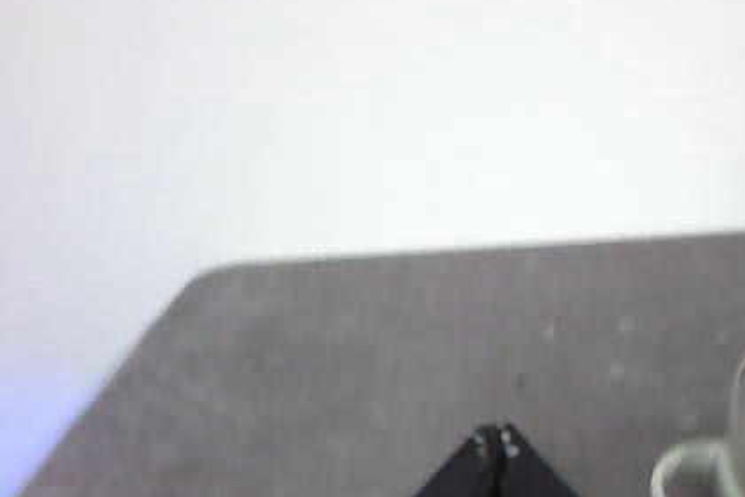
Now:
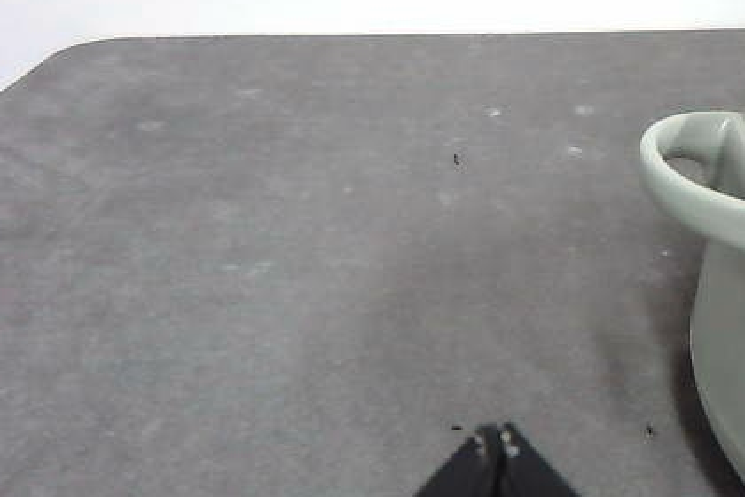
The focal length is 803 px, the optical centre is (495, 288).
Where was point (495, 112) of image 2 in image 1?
[551, 331]
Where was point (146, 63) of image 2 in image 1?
[264, 288]
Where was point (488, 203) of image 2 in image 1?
[548, 429]
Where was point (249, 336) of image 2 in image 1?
out of view
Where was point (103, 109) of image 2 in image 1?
[236, 340]
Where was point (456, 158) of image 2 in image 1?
[519, 382]
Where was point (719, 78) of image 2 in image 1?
[741, 287]
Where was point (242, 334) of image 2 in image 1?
out of view
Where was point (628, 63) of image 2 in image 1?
[663, 272]
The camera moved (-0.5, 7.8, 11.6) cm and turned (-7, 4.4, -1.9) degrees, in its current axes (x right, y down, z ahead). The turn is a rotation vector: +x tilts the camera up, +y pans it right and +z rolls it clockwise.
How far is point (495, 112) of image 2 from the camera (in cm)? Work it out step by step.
Same point in image 1: (551, 331)
Lens distortion: small
Without the rotation = (551, 331) rotated by (7, -4.4, 1.9) degrees = (489, 234)
Shift in y = 234 − 112 = 122 px
Pixels from centre = 234 − 288 = -54 px
Depth = (focal length × move down − pixels from centre × move ahead) / shift = (803 × 7.8 − (-54) × 11.6) / 122 = (6263.4 − (-626.4)) / 122 = 6889.8 / 122 = 56.5 cm
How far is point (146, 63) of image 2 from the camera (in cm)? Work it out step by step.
Same point in image 1: (264, 288)
Lens distortion: small
Without the rotation = (264, 288) rotated by (7, -4.4, 1.9) degrees = (195, 179)
Shift in y = 179 − 63 = 116 px
Pixels from centre = 179 − 288 = -109 px
Depth = (focal length × move down − pixels from centre × move ahead) / shift = (803 × 7.8 − (-109) × 11.6) / 116 = (6263.4 − (-1264.4)) / 116 = 7527.8 / 116 = 64.9 cm
